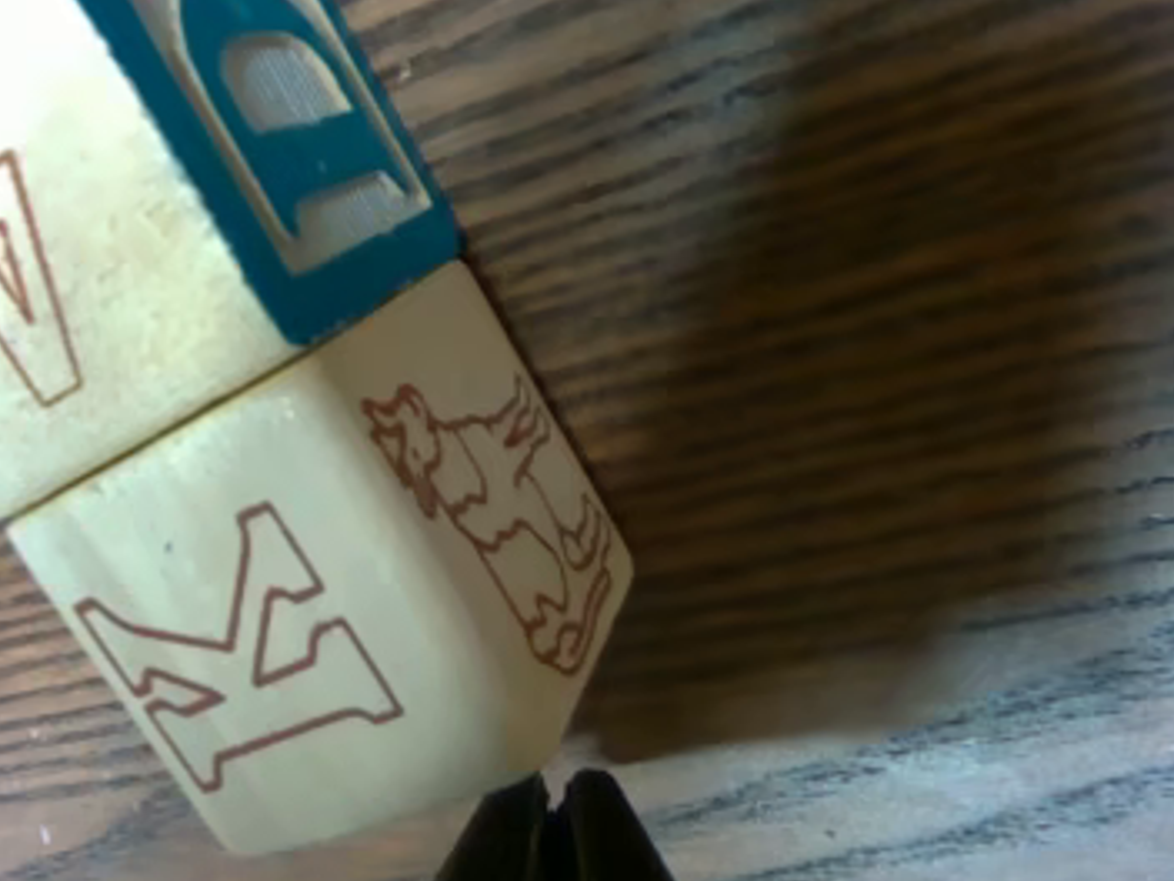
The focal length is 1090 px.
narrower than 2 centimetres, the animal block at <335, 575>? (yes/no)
no
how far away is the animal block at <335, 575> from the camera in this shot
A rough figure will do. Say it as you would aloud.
seven centimetres
